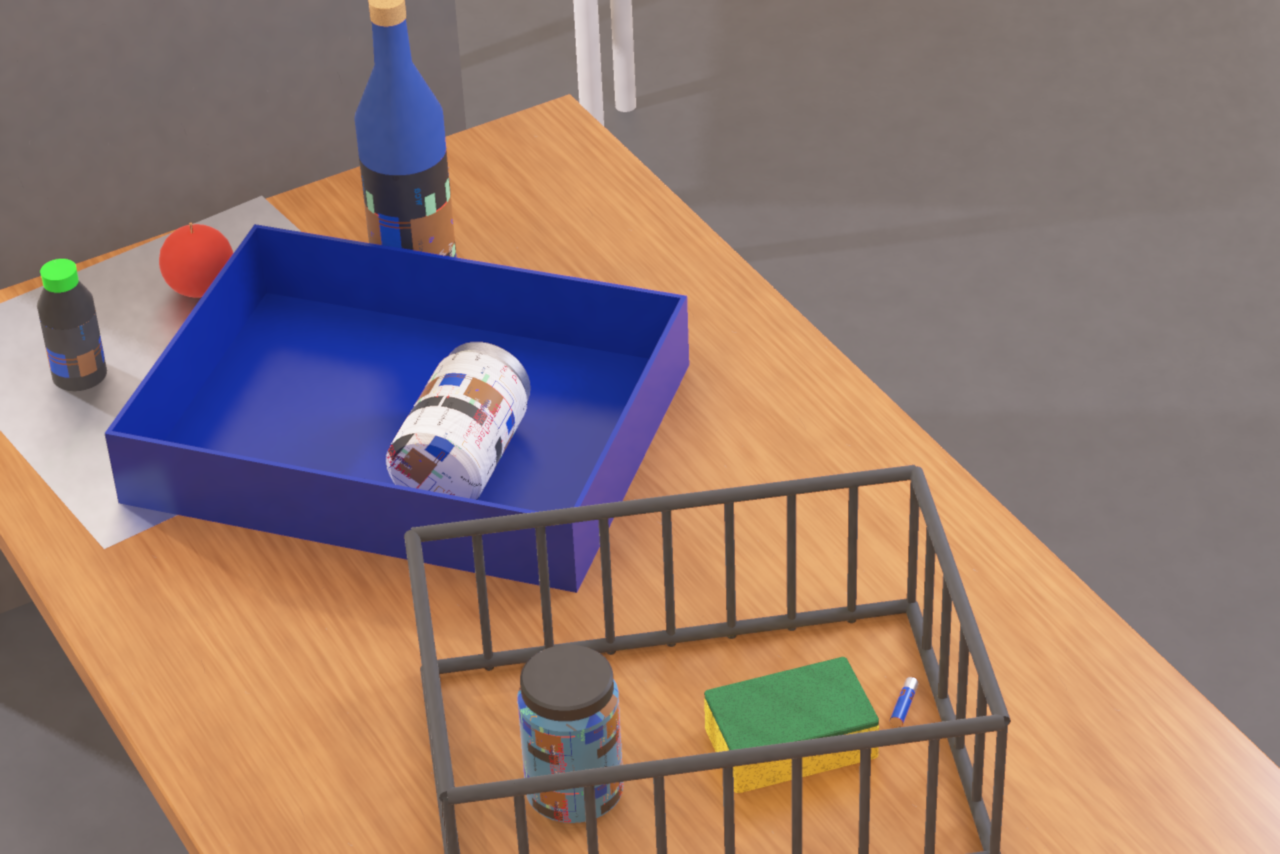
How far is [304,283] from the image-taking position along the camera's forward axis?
2.576 metres

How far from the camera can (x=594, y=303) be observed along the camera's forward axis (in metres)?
2.484

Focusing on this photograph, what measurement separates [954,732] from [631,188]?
2.951 ft

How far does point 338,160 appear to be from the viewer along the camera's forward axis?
3088mm

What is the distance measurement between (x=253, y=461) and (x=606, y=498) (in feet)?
0.927

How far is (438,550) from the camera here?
230.1cm

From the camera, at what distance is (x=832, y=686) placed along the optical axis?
7.005 feet

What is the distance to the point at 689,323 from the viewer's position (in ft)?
8.352

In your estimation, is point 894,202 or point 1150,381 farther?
point 894,202

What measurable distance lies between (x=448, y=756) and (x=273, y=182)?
124.0 centimetres

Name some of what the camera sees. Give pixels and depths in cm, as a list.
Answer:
- jar (461,422): 232.2 cm
- battery (904,702): 216.2 cm

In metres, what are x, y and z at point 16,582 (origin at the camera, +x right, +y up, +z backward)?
(-0.685, -0.171, -3.180)

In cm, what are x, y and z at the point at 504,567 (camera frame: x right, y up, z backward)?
(-10.7, -11.1, -229.0)

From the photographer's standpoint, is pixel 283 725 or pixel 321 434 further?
pixel 321 434

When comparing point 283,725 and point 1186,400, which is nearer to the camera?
point 283,725

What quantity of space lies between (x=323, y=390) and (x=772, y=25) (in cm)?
174.0

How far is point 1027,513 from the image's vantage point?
326.1 centimetres

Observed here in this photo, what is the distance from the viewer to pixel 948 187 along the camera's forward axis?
375.7 centimetres
